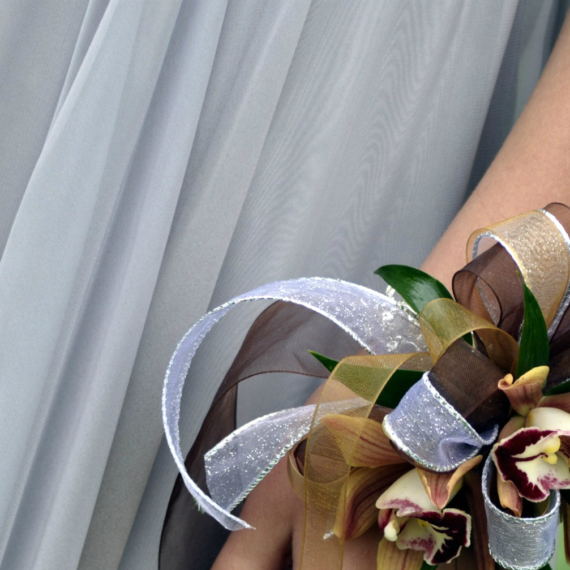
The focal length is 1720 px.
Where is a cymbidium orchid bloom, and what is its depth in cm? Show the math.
Pixel: (399, 504)
Opposite edges: (343, 415), (432, 563)
Apparent span = √((432 − 343)² + (563 − 415)²) = 173 px
True span ≈ 4.3 cm
Distance = focal length × true span ÷ apparent span = 1720 × 4.3 ÷ 173 = 42.8 cm
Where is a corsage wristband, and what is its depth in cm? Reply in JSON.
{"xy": [460, 422], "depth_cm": 42.5}
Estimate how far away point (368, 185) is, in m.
0.479
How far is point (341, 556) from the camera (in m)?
0.439
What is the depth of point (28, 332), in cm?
43.4
